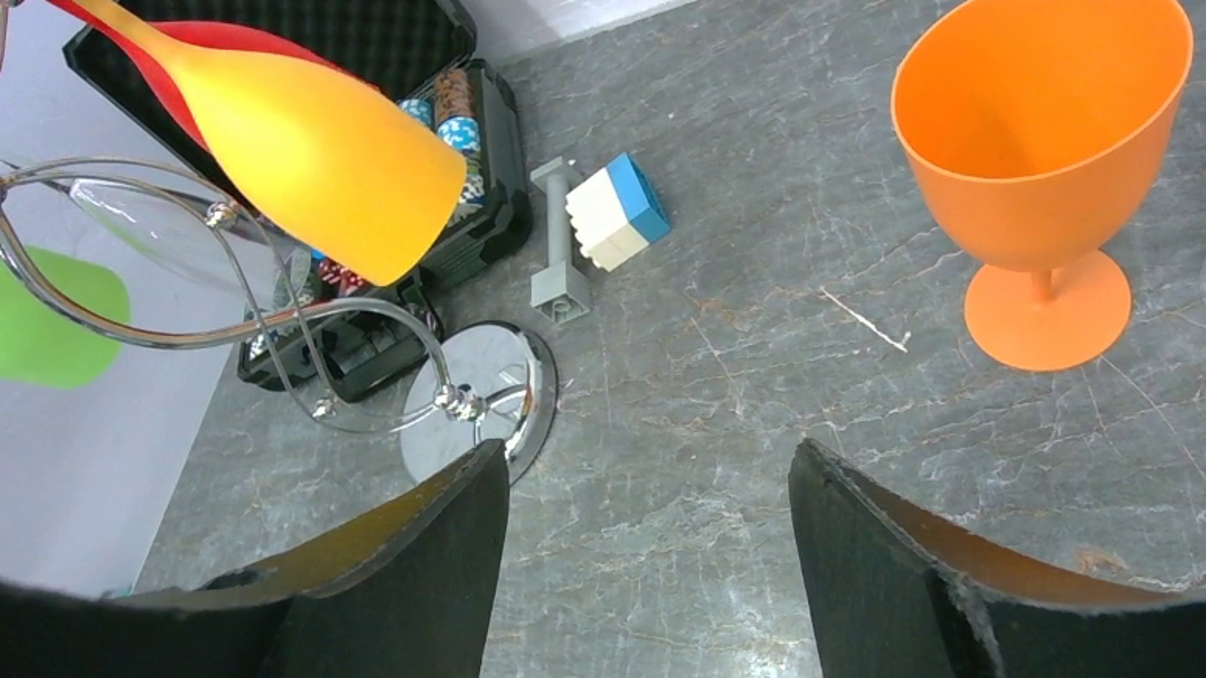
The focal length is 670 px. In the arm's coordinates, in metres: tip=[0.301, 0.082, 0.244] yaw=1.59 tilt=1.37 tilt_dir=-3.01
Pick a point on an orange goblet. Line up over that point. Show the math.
Orange goblet: pixel (1040, 81)
Spot straight below the gripper: (884, 590)
Error right in the image ≈ 0.111 m
Error up in the image ≈ 0.161 m
Image right, in the arm's axes = (cos(yaw), sin(yaw)) = (cos(1.59), sin(1.59)) = (-0.019, 1.000)
Image up, in the arm's axes = (-sin(yaw), cos(yaw)) = (-1.000, -0.019)
Move = error right · image right + error up · image up = 0.111 · (-0.019, 1.000) + 0.161 · (-1.000, -0.019) = (-0.163, 0.108) m
Goal = tip + move = (0.301, 0.082) + (-0.163, 0.108) = (0.138, 0.190) m
Distance to move = √((-0.163)² + 0.108²) = 0.196 m
Lined up to begin with (within 0.02 m)? 0.196 ≥ 0.02, so no
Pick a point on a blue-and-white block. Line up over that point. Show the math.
Blue-and-white block: pixel (616, 210)
Spot straight below the gripper: (884, 590)
Error right in the image ≈ -0.141 m
Error up in the image ≈ 0.269 m
Image right, in the arm's axes = (cos(yaw), sin(yaw)) = (cos(1.59), sin(1.59)) = (-0.019, 1.000)
Image up, in the arm's axes = (-sin(yaw), cos(yaw)) = (-1.000, -0.019)
Move = error right · image right + error up · image up = -0.141 · (-0.019, 1.000) + 0.269 · (-1.000, -0.019) = (-0.266, -0.146) m
Goal = tip + move = (0.301, 0.082) + (-0.266, -0.146) = (0.035, -0.064) m
Distance to move = √((-0.266)² + (-0.146)²) = 0.303 m
Lined up to begin with (within 0.02 m)? 0.303 ≥ 0.02, so no
